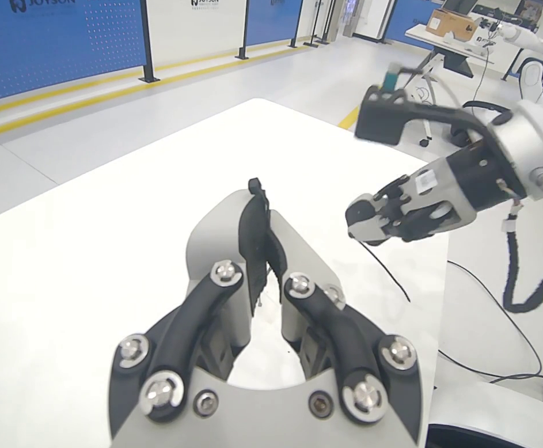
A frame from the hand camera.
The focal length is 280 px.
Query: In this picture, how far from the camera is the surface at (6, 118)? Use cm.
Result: 152.0 centimetres
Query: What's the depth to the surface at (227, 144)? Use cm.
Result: 60.8 centimetres
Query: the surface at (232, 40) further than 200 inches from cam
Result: nope
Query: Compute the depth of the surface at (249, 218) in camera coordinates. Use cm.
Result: 11.3 centimetres
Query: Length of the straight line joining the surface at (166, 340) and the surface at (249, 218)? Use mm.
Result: 56 millimetres
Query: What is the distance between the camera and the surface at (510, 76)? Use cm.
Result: 451.3 centimetres
